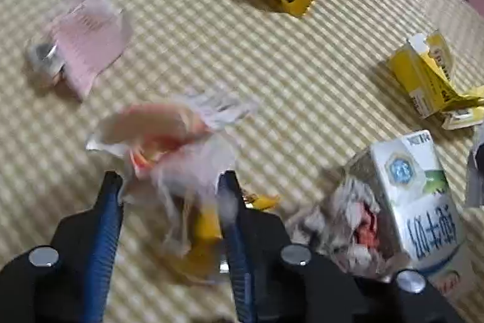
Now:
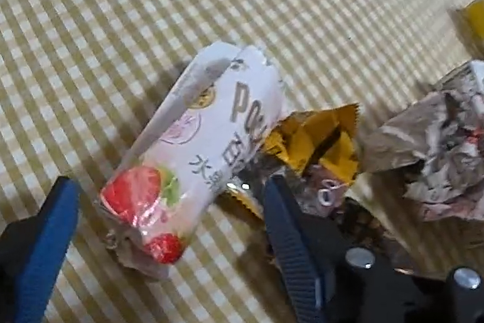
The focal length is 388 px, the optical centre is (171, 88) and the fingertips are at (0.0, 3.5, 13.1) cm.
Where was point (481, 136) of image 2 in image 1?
[382, 227]
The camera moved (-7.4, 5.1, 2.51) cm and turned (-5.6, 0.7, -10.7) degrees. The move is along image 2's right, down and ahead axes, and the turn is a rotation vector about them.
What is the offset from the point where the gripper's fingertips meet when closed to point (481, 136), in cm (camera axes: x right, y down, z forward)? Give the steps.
Match in image 1: (382, 227)
Lens distortion: too large to triangulate
Estimated depth: about 16.0 cm
Right of the camera: about 16.9 cm
Down from the camera: about 2.6 cm
From the fingertips = (right, down, depth) - fingertips = (16.9, 2.6, 16.0) - (0.0, 3.5, 13.1) = (16.9, -0.9, 2.9) cm
If I closed now, would that point be between the fingertips? no
